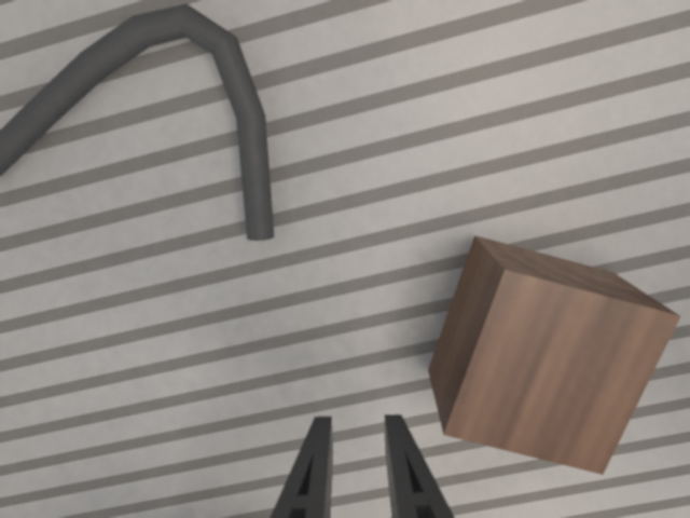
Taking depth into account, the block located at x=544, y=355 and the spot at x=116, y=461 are 12 centimeters apart.
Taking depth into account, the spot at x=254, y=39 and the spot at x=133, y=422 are 11 centimeters apart.
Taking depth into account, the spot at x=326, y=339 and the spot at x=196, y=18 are 8 centimeters apart.
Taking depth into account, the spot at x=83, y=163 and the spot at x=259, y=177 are 4 centimeters apart.
